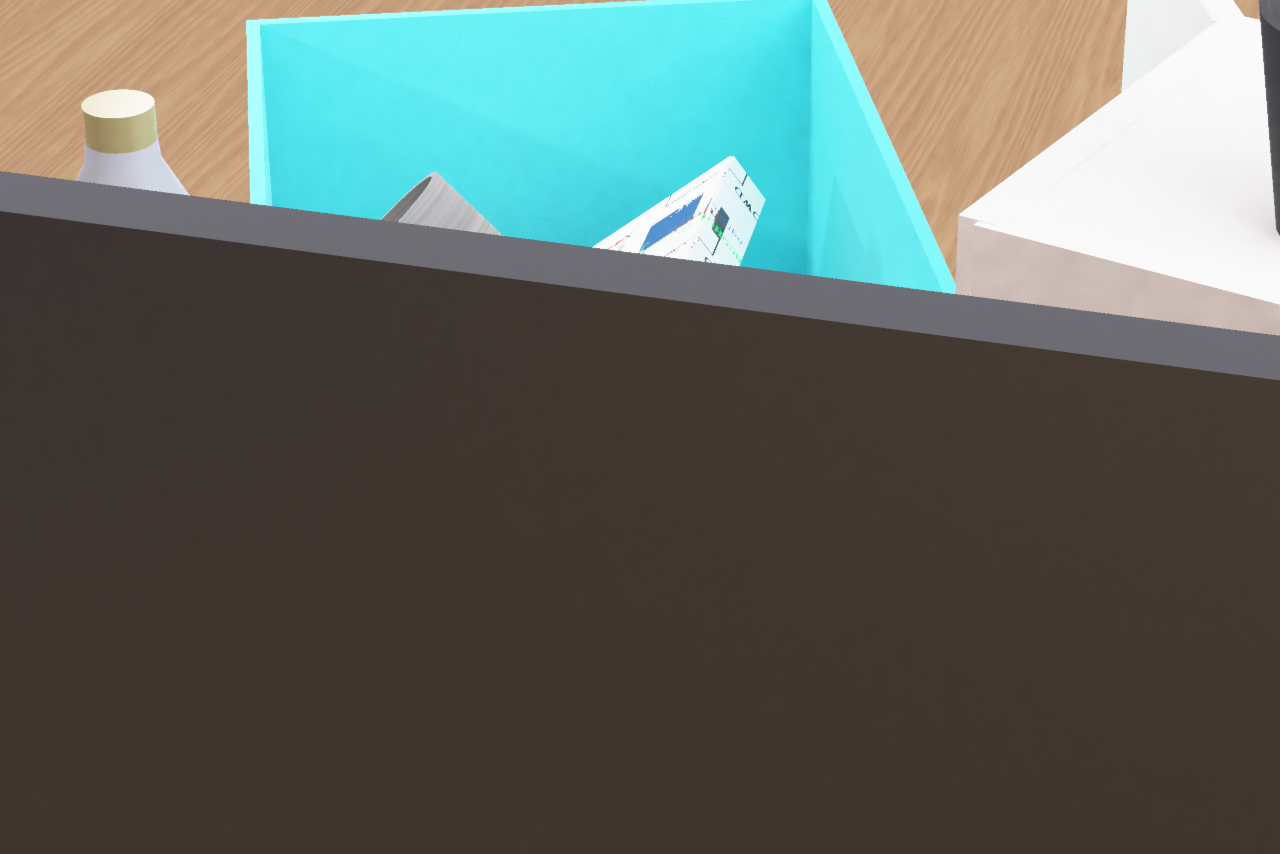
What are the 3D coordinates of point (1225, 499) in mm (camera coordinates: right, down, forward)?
(123, 15, 676)

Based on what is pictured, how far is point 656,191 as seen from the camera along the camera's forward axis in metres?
1.725

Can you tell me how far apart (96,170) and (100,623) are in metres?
0.579

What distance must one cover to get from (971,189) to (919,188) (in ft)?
0.190

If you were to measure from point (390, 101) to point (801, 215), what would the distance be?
9.13 inches

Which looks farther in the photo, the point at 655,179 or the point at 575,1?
the point at 575,1

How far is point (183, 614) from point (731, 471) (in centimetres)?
15.0

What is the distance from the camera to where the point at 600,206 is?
1.726m

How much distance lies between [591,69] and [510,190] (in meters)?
0.080

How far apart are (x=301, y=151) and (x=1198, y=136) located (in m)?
0.608

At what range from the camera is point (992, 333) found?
0.679 metres

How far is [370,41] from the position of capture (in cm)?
166.6

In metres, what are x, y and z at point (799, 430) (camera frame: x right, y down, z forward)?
(0.035, 0.001, 0.700)

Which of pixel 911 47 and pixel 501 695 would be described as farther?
pixel 911 47

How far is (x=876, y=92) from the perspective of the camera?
3854 mm

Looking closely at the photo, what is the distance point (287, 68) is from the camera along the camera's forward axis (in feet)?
5.471

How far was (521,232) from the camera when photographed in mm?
1728

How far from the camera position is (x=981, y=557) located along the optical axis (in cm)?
70.1

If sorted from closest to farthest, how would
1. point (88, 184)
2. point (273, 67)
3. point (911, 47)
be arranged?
point (88, 184) < point (273, 67) < point (911, 47)

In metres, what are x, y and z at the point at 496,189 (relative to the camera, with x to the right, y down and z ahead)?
(-0.076, -0.126, 1.714)

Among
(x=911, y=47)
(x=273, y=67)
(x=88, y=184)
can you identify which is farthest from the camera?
(x=911, y=47)

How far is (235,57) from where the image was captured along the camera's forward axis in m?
3.964
